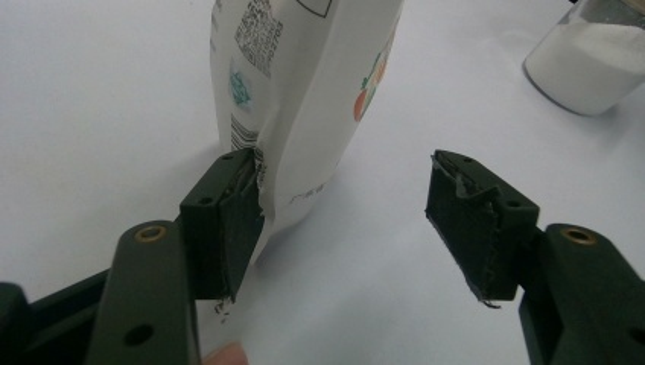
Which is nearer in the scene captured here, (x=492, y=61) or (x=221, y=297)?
(x=221, y=297)

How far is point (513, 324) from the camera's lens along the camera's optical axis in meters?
0.143

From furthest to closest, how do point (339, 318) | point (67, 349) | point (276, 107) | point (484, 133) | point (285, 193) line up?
point (484, 133) > point (339, 318) > point (285, 193) > point (276, 107) > point (67, 349)

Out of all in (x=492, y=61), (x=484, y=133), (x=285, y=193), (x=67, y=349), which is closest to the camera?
(x=67, y=349)

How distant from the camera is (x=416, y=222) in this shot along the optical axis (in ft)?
0.523

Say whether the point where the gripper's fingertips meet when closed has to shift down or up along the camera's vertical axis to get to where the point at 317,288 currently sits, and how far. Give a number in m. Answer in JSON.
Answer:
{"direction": "down", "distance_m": 0.046}

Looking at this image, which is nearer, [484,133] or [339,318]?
[339,318]

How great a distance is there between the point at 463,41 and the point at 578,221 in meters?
0.178

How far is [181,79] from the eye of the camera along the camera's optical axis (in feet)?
0.555

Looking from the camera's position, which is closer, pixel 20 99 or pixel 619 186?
pixel 20 99

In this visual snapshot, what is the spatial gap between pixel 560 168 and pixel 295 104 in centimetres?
22.1

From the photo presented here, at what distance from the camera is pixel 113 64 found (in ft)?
0.530

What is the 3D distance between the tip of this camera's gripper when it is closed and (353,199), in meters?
0.052

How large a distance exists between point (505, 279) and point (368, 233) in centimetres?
7.3

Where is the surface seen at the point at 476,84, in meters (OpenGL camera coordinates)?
(0.120, 0.076, -0.254)

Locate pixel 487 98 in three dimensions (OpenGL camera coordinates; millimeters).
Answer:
(124, 63, -247)

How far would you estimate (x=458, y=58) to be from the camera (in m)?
0.269

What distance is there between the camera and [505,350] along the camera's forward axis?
0.444 feet

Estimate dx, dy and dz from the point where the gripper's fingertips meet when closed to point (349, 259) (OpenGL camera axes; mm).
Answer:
(7, -37, -31)

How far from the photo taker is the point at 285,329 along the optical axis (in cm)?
11.6

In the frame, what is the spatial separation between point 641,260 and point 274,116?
234 millimetres

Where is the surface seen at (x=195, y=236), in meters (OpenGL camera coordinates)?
(-0.029, -0.012, -0.074)

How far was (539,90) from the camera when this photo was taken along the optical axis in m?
0.279

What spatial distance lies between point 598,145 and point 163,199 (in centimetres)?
30.7

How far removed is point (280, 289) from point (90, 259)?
0.066 meters

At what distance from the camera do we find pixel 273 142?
8.8cm

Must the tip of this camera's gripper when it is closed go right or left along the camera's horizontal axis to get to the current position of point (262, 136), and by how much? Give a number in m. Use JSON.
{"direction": "left", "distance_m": 0.021}
